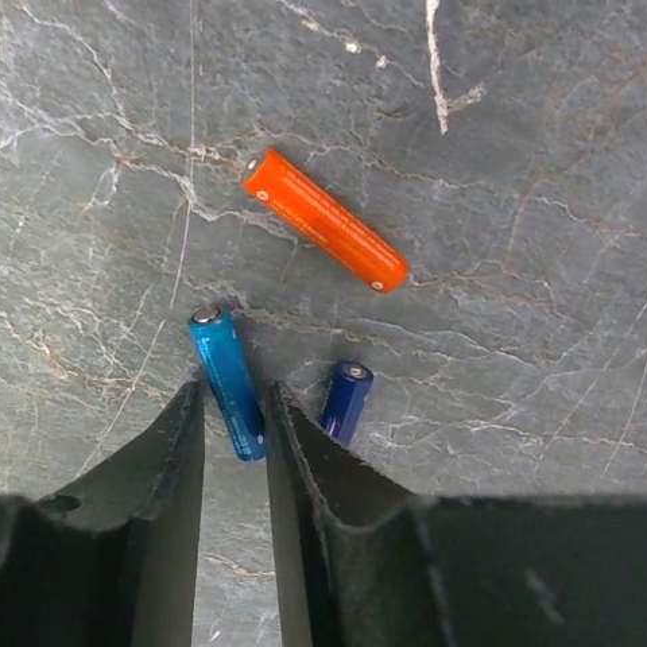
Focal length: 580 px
How far off is the tiny orange-red battery near 278,185 from the blue battery near 209,322 in meters? Digits only.
0.036
How far does the camera sit from the tiny orange-red battery near 278,185 in meters? Digits only.
0.120
What's the range from the camera to the blue battery near 209,322 in meters? Digits only.
0.136
